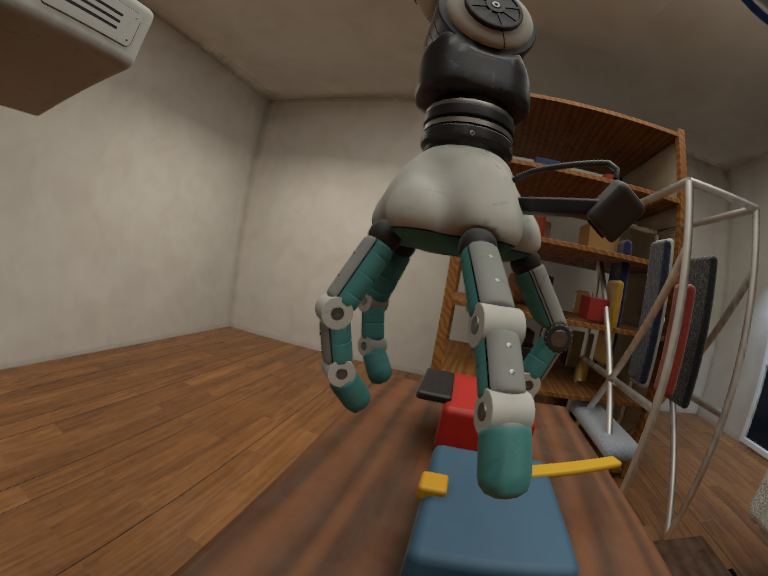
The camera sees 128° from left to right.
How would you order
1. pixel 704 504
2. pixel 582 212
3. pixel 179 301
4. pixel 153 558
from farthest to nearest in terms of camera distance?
pixel 179 301 > pixel 704 504 > pixel 153 558 > pixel 582 212

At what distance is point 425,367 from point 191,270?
2.71 meters

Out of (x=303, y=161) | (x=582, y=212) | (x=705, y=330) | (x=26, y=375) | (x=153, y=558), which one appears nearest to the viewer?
(x=582, y=212)

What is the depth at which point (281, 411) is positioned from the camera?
2152mm

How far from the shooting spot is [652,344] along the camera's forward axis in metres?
1.29

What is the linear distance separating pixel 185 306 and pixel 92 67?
359.6 centimetres

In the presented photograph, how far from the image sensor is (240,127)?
3.54 metres

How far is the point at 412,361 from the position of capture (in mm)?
3565

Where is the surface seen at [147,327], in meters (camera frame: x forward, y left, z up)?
(2.775, 2.283, -0.381)

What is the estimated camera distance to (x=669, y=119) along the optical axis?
227.4cm

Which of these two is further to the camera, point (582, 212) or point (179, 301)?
point (179, 301)

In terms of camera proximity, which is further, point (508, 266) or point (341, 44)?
point (508, 266)

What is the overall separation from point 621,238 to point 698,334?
1.65 m

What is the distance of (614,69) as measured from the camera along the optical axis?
197.2 cm

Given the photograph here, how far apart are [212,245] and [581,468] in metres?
3.97

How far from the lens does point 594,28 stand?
1615 millimetres

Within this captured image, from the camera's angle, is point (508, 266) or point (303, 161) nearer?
point (508, 266)

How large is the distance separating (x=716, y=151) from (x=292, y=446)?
4876mm

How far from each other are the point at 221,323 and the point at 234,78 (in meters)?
2.94

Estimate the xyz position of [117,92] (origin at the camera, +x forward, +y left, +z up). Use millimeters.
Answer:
(1871, 2147, 1575)

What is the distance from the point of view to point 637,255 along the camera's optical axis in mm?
2116

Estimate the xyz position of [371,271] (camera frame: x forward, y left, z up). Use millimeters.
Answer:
(181, 7, 9)

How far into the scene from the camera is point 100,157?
6.331 ft
